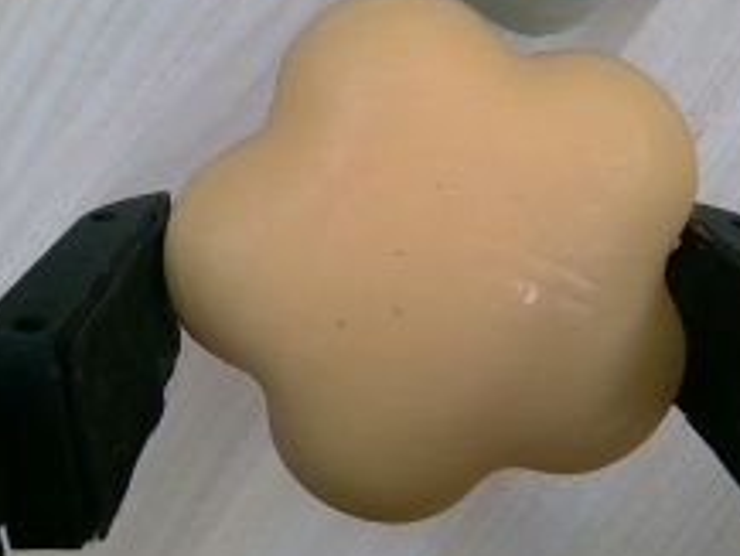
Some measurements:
Along the camera's viewing axis, the spot at (141, 151) is 19.8 cm out.
In the depth comparison of the spot at (513, 243) and the spot at (612, 479), the closer one is the spot at (513, 243).
From the lens, the spot at (383, 325) is about 7.5 cm away.
